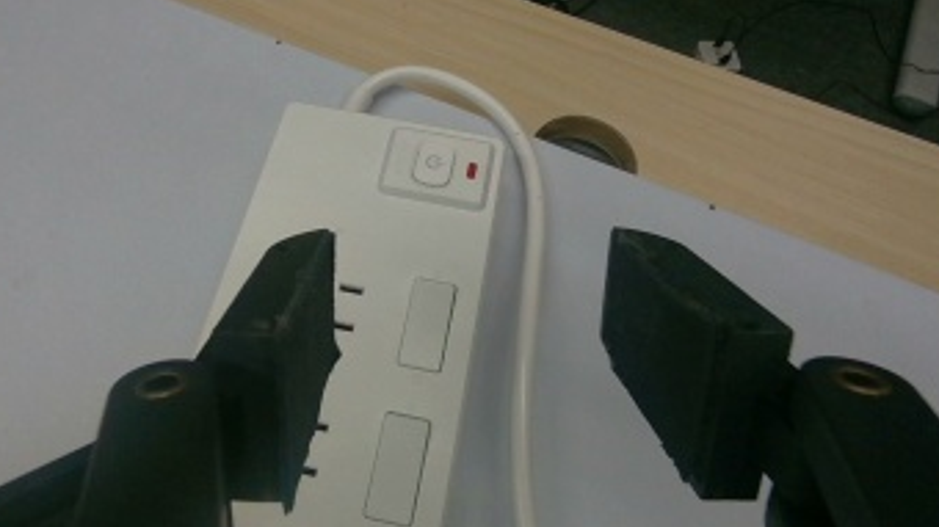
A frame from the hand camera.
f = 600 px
<question>Determine the length of the square power button at x=434, y=172. Use a full sentence.</question>
<answer>At full length, the square power button at x=434, y=172 measures close to 3.8 cm.</answer>
